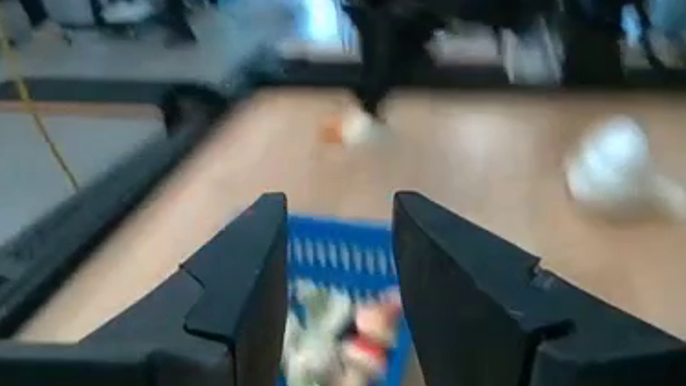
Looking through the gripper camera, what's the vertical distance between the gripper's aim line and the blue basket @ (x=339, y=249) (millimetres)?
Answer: Target offset 122 millimeters down.
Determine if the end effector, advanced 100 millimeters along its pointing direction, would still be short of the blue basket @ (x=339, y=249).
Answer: Yep
